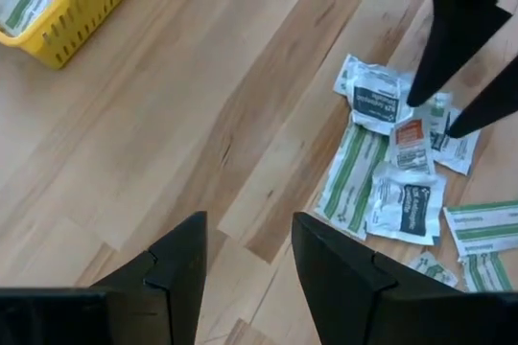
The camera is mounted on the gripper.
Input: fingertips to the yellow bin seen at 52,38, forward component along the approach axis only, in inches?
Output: Estimated 4.3in.
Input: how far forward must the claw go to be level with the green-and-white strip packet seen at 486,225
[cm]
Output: That'd be 10.5cm.
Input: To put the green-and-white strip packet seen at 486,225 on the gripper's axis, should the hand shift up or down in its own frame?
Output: Shift down.
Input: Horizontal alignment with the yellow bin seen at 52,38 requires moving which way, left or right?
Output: Should be left.
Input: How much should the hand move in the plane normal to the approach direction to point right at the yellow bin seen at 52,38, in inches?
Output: The gripper should go 4.5in to the left and 2.7in up.
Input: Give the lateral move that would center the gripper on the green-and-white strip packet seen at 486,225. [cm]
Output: Just about 18.5cm to the right.
